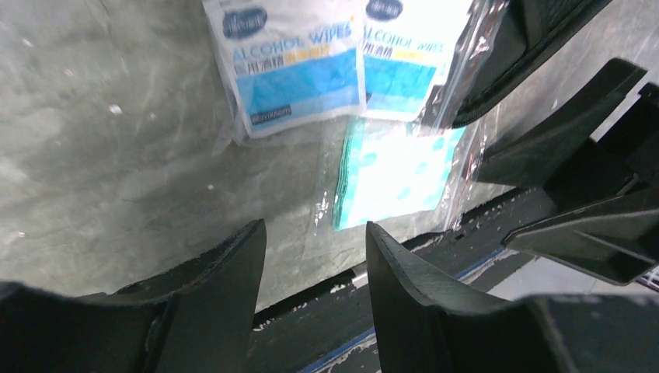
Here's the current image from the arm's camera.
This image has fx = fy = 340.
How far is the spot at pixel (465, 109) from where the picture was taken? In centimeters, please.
17.7 cm.
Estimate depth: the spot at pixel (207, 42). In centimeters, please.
11.6 cm.
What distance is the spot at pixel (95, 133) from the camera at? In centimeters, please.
10.8 cm.
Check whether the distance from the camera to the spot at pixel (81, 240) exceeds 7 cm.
Yes.
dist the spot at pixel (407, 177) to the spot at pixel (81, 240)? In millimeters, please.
163 mm.
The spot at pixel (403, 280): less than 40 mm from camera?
No.
